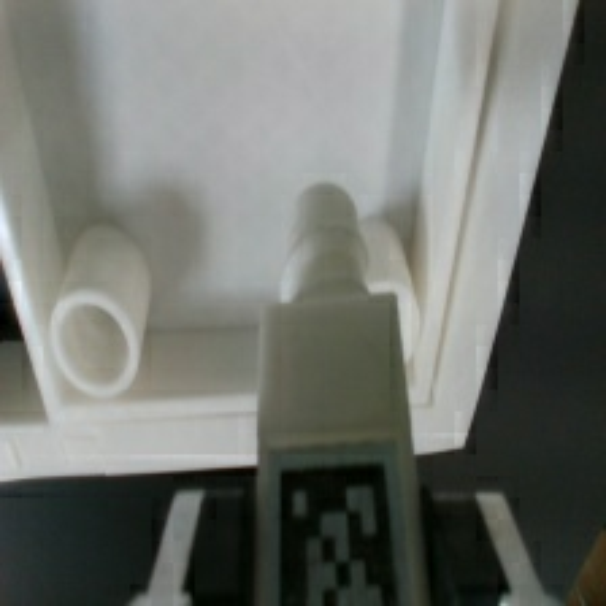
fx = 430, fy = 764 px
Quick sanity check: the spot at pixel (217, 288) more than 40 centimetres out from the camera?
no
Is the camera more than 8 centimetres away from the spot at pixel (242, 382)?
yes
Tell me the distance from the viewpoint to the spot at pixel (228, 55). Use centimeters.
15.8 centimetres
